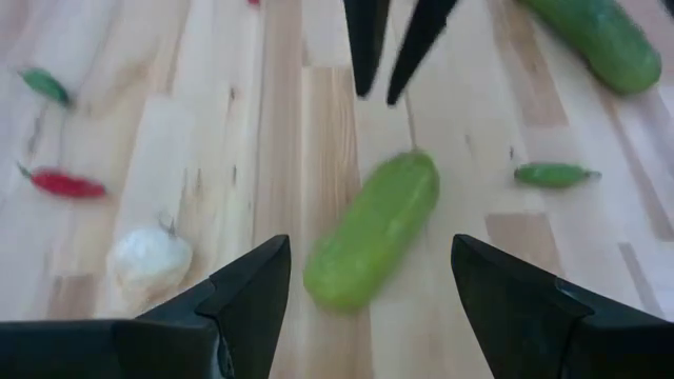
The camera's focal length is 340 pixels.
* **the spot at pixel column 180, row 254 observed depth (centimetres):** 20.5
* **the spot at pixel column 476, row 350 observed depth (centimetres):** 20.7
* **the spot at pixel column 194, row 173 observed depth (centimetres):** 25.7
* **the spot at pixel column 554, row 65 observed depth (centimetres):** 30.4
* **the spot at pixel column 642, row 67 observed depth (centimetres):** 27.3
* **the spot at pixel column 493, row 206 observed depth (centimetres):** 24.7
